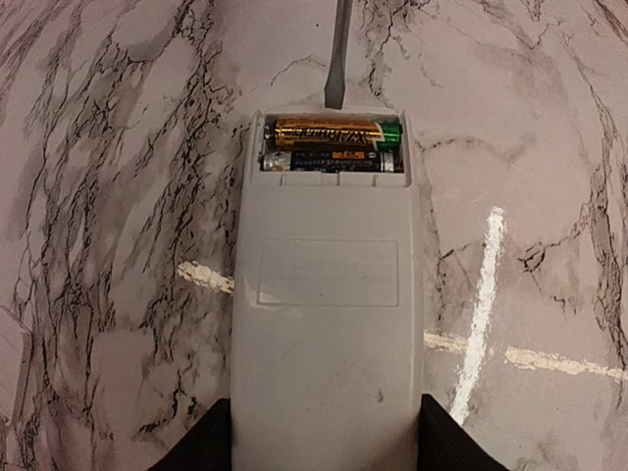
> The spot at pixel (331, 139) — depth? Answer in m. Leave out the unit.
0.105
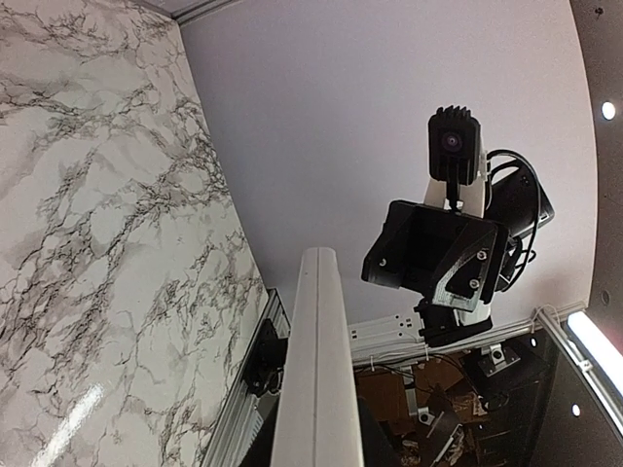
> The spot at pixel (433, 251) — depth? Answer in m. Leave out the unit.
0.245
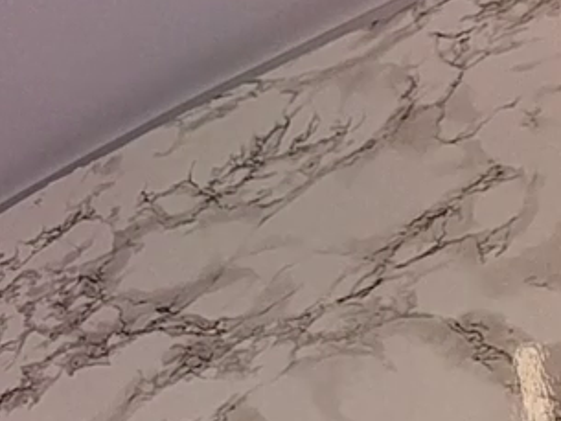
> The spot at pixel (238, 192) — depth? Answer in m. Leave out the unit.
0.471
